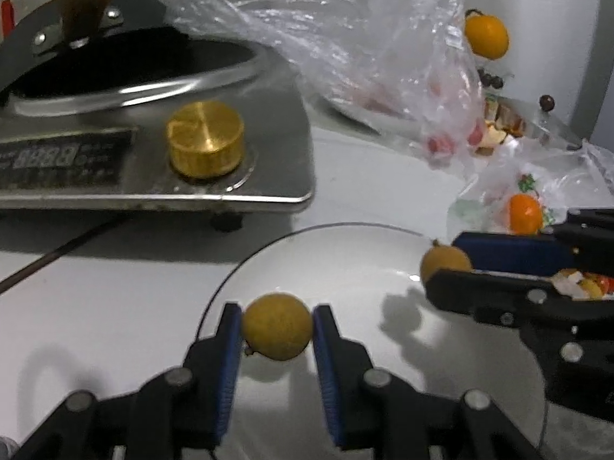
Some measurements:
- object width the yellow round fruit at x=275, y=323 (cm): 2.4
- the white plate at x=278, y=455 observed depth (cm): 11.5
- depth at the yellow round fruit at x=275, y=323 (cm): 10.5
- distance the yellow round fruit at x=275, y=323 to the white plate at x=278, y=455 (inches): 2.5
